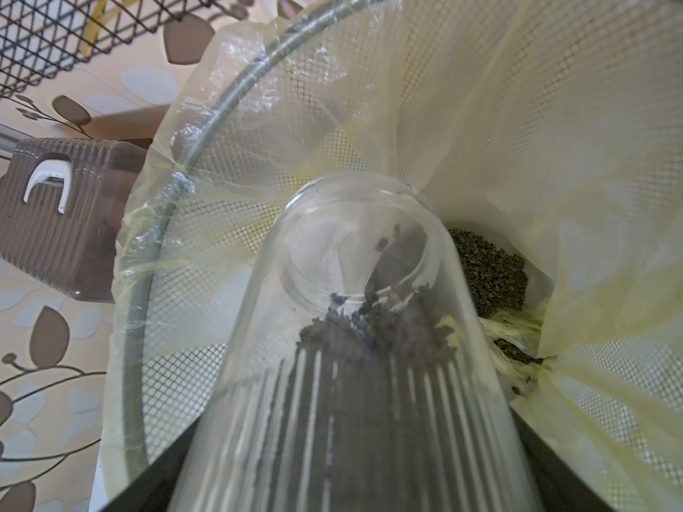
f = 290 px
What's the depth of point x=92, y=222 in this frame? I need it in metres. roughly 0.343 metres
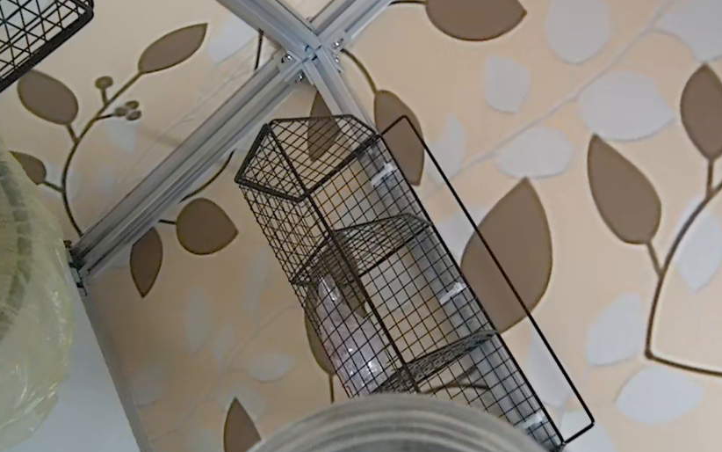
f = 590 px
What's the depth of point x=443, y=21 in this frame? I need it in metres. roughly 0.661 metres
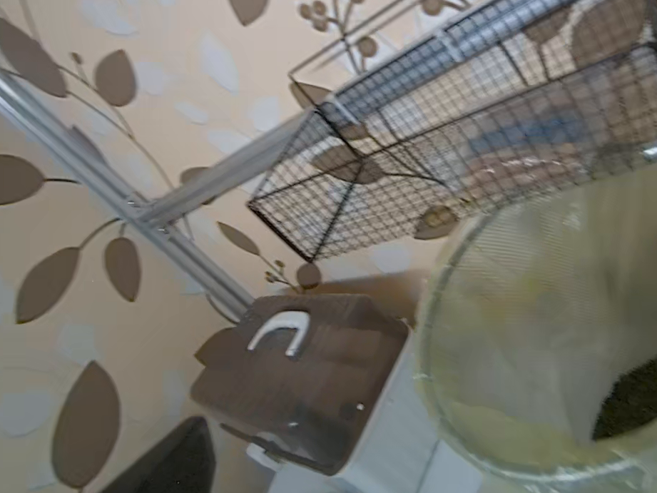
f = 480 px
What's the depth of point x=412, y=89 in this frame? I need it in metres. roughly 0.482 metres
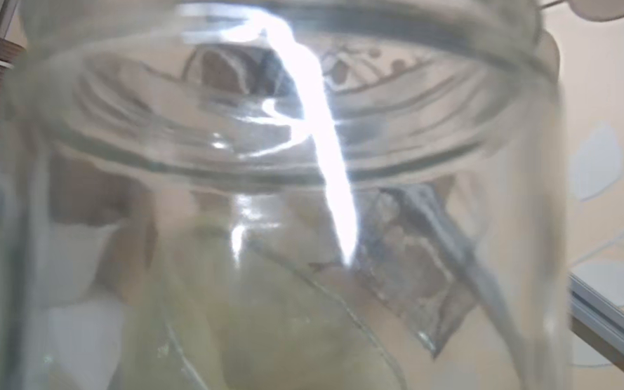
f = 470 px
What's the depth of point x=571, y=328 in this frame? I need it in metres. roughly 0.536 metres
